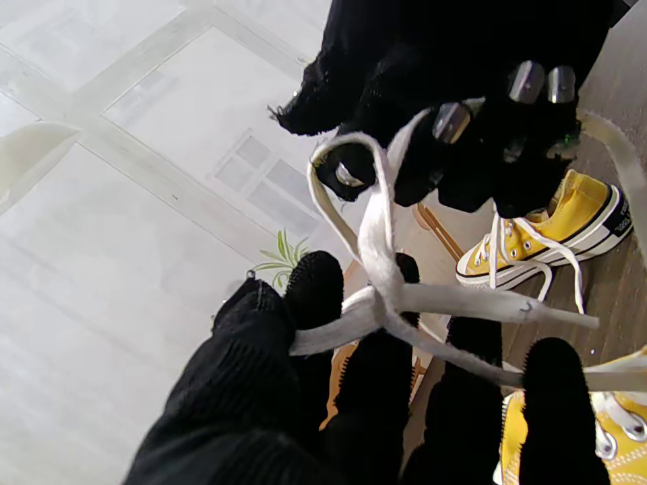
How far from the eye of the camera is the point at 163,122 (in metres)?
0.486

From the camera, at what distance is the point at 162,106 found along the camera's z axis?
49.0 centimetres

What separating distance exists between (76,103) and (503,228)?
0.511m

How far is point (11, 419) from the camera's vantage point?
391 millimetres

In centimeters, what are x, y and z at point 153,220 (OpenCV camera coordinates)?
(-20.1, -2.5, 45.8)

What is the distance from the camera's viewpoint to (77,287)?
16.86 inches

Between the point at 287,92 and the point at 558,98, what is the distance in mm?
456

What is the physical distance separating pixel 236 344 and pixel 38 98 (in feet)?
1.780

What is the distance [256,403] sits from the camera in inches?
2.63

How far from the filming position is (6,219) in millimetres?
434

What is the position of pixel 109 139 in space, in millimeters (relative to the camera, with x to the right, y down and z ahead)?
(-257, -123, 471)

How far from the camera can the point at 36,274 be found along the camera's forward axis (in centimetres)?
42.5

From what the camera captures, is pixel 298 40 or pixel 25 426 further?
pixel 298 40

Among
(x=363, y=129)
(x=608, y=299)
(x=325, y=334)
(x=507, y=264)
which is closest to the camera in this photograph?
(x=325, y=334)

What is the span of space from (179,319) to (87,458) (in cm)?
16.6

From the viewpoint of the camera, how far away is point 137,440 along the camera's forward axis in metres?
0.401

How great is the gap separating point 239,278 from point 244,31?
0.348 metres

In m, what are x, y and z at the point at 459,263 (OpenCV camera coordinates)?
(0.176, 0.028, 0.460)

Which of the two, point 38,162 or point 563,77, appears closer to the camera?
point 563,77

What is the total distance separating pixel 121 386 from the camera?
0.411 m

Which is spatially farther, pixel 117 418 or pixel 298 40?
pixel 298 40

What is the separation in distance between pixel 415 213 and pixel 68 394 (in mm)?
478

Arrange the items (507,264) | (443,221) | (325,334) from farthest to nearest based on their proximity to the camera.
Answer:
(443,221), (507,264), (325,334)
